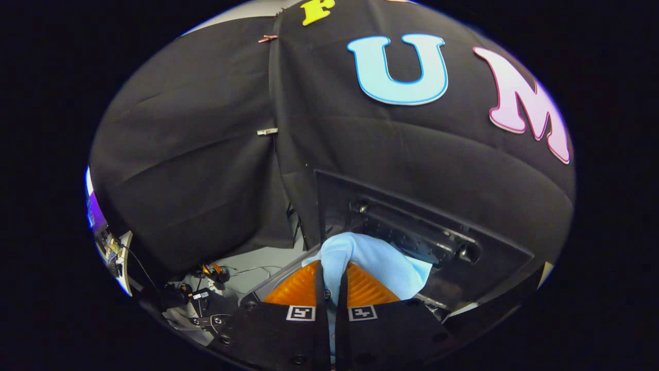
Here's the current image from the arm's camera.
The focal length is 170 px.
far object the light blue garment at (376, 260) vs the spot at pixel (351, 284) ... light blue garment at (376, 260)
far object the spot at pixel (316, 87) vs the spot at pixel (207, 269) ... spot at pixel (207, 269)
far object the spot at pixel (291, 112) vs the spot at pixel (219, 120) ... spot at pixel (291, 112)
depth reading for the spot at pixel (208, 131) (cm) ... 53.2
